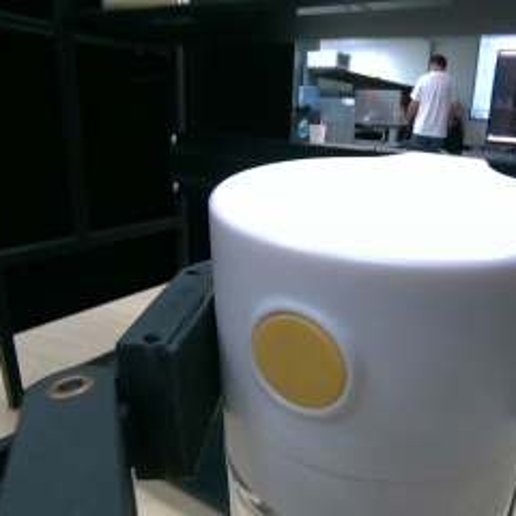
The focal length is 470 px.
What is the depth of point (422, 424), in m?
0.06
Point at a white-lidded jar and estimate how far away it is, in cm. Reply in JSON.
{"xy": [394, 323], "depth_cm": 5.5}
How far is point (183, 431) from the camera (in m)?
0.07
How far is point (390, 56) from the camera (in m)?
5.66
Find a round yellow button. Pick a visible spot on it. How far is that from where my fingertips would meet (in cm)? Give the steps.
Where the fingertips would meet: pixel (364, 294), depth ≈ 11.2 cm
Round yellow button: pixel (299, 360), depth ≈ 6.0 cm
Forward = object depth − fingertip depth = 6.0 − 11.2 = -5.2 cm
Right of the fingertips ≈ -1.2 cm
Down from the fingertips ≈ 0.5 cm
Total distance = √(forward² + right² + down²) = √((-5.2)² + (-1.2)² + 0.5²) = 5.4 cm
